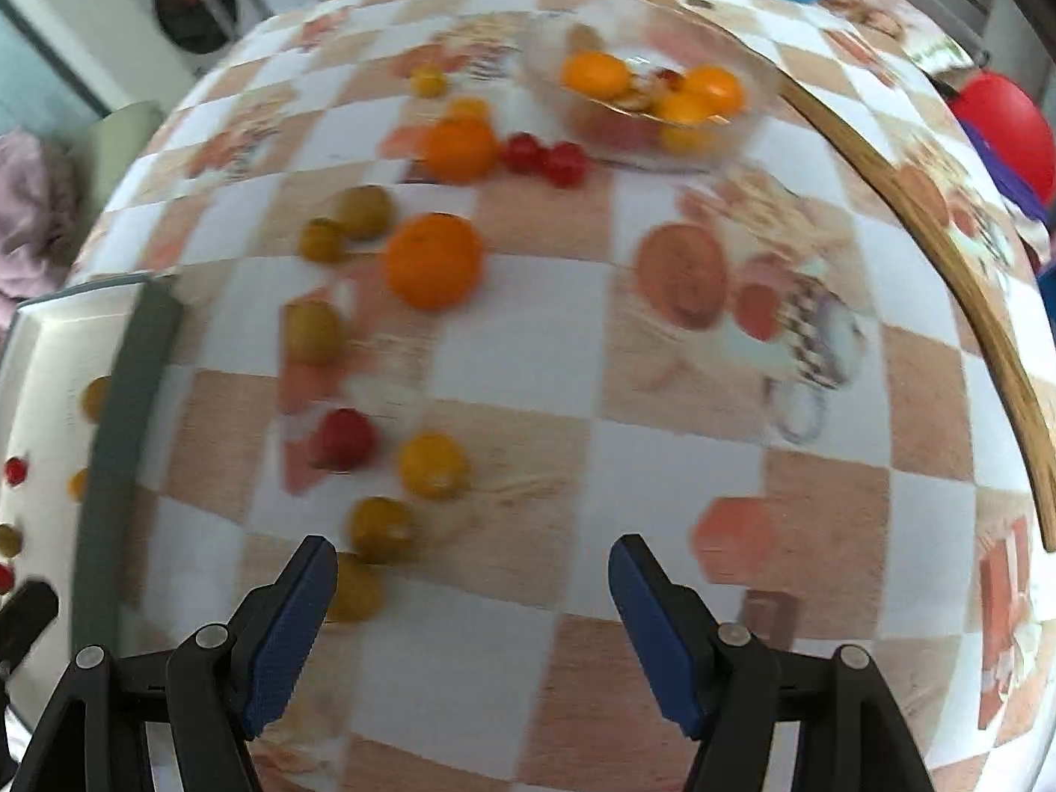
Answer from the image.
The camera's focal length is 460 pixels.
What's the minimum gripper opening that fits around the yellow fruit seen at (434,469)? 23 mm.
How far is the yellow fruit seen at (434,469) located from the red fruit seen at (342,442)? 35 mm.
